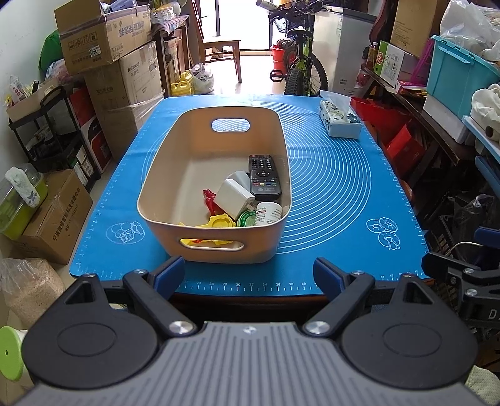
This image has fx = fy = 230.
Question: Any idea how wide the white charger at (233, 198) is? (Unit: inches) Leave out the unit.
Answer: 2

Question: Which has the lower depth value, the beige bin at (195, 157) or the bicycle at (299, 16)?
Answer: beige bin

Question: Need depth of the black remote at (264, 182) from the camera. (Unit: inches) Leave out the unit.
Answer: 16

